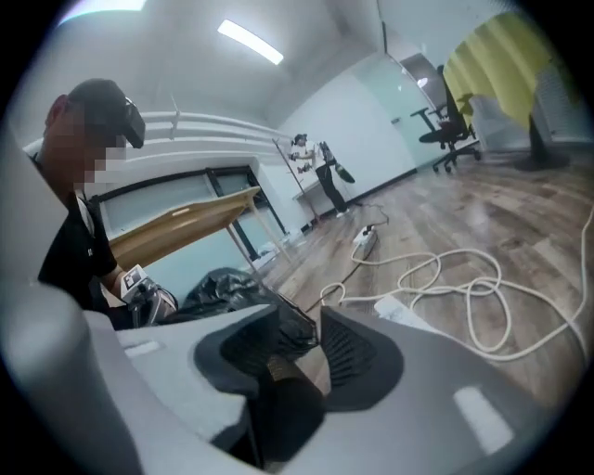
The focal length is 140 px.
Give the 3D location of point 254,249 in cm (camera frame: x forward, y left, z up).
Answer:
(231.3, 74.8, -19.8)

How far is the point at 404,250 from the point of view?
1.678ft

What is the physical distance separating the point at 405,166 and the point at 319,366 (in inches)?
130.65

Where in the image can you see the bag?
(223,284)

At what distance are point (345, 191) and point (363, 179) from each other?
47.8cm

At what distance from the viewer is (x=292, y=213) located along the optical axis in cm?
296.8

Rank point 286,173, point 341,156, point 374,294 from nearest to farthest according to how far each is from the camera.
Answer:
point 374,294 < point 341,156 < point 286,173

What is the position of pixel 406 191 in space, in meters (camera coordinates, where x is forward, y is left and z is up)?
(1.345, -1.260, 0.536)

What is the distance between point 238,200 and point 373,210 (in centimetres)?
141.3

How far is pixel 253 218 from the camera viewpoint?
2.530 metres

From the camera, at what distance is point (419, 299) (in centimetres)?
27.7

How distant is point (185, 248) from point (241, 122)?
2117mm

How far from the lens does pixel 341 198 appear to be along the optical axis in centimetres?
225.1

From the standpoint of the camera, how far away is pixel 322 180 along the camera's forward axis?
2221 mm

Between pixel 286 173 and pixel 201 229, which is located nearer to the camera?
pixel 201 229

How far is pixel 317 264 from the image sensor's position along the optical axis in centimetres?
91.6

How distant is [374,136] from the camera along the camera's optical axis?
2.242 meters

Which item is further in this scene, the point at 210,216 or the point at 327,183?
the point at 327,183
